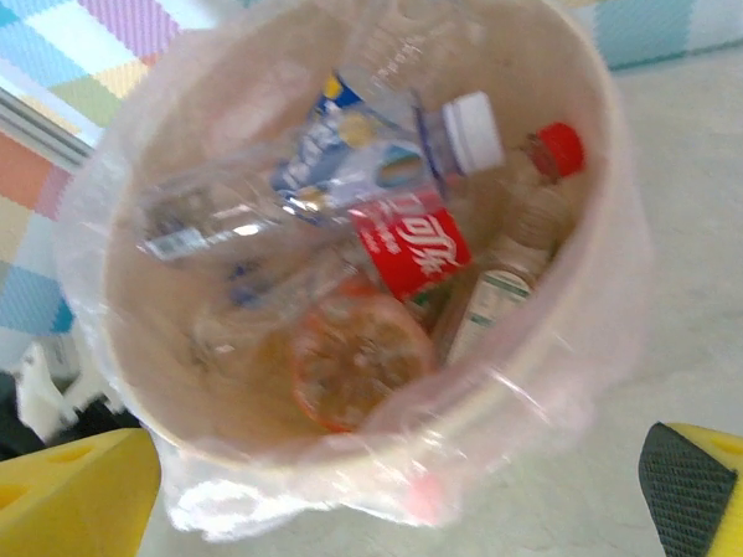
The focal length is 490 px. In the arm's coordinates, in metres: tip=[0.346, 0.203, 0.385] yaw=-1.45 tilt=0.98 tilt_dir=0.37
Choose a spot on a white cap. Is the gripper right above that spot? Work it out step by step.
White cap: pixel (474, 133)
Going straight down, the gripper lands at: (555, 500)
Gap right in the image ~ 0.011 m (measured in the arm's xy plane; from this camera angle, the point appears left of the landing spot)
Gap up in the image ~ 0.132 m
Image right, in the arm's axes = (cos(yaw), sin(yaw)) = (cos(-1.45), sin(-1.45)) = (0.121, -0.993)
Image up, in the arm's axes = (-sin(yaw), cos(yaw)) = (0.993, 0.121)
Move = gap right * image right + gap up * image up = 0.011 * (0.121, -0.993) + 0.132 * (0.993, 0.121) = (0.132, 0.005) m
Target = tip + move = (0.346, 0.203) + (0.132, 0.005) = (0.478, 0.208) m
Distance to move = sqrt(0.132**2 + 0.005**2) = 0.132 m
Lined up (within 0.02 m)? 0.132 >= 0.02, so no
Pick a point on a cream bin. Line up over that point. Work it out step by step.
Cream bin: pixel (583, 343)
Going straight down, the gripper lands at: (555, 500)
Gap right in the image ~ 0.038 m
Gap up in the image ~ 0.040 m
Image right, in the arm's axes = (cos(yaw), sin(yaw)) = (cos(-1.45), sin(-1.45)) = (0.121, -0.993)
Image up, in the arm's axes = (-sin(yaw), cos(yaw)) = (0.993, 0.121)
Move = gap right * image right + gap up * image up = 0.038 * (0.121, -0.993) + 0.040 * (0.993, 0.121) = (0.044, -0.033) m
Target = tip + move = (0.346, 0.203) + (0.044, -0.033) = (0.390, 0.170) m
Distance to move = sqrt(0.044**2 + (-0.033)**2) = 0.055 m
Already lined up (within 0.02 m)? 0.055 >= 0.02, so no
